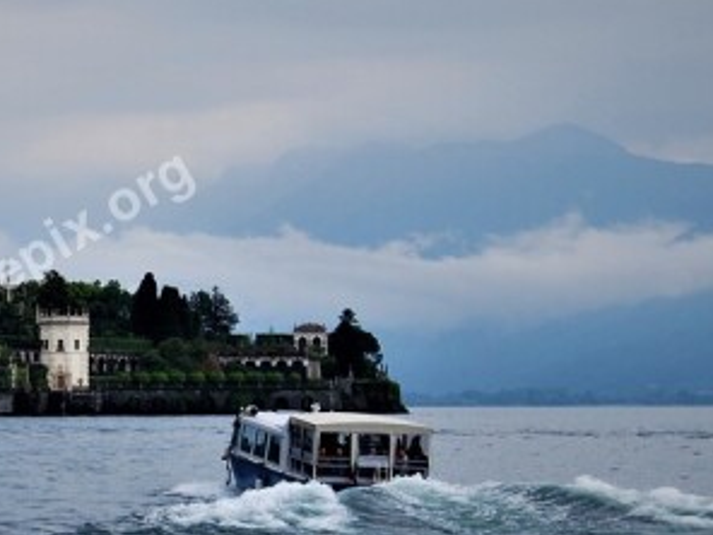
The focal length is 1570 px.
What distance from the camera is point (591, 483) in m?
51.2

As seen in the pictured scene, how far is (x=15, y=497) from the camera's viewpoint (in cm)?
5218

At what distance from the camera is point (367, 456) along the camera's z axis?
52159 mm

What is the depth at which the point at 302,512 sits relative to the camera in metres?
43.8

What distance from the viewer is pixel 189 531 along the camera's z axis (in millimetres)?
39208

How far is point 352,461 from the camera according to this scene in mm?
51420

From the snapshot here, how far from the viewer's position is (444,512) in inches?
1746

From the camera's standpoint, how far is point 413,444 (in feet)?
178
